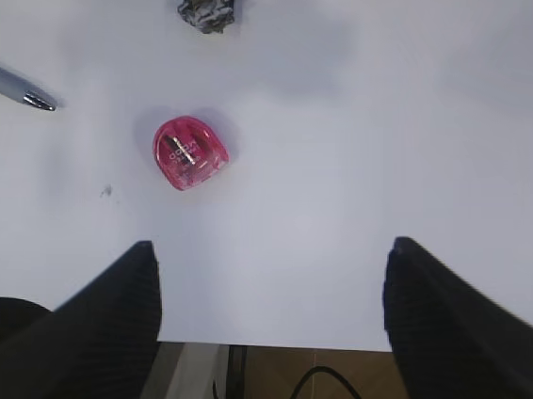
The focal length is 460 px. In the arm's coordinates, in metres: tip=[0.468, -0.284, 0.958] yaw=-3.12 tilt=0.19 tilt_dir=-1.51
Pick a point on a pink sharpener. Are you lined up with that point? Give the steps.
Pink sharpener: pixel (189, 153)
Going straight down, the gripper lands at: (266, 134)
Gap right in the image ≈ -0.044 m
Gap up in the image ≈ -0.008 m
Image right, in the arm's axes = (cos(yaw), sin(yaw)) = (cos(-3.12), sin(-3.12)) = (-1.000, -0.022)
Image up, in the arm's axes = (-sin(yaw), cos(yaw)) = (0.022, -1.000)
Move = gap right × image right + gap up × image up = -0.044 × (-1.000, -0.022) + (-0.008) × (0.022, -1.000) = (0.044, 0.009) m
Goal = tip + move = (0.468, -0.284) + (0.044, 0.009) = (0.512, -0.275) m
Length of the move = √(0.044² + 0.009²) = 0.045 m
Lined up (within 0.02 m)? 0.045 ≥ 0.02, so no
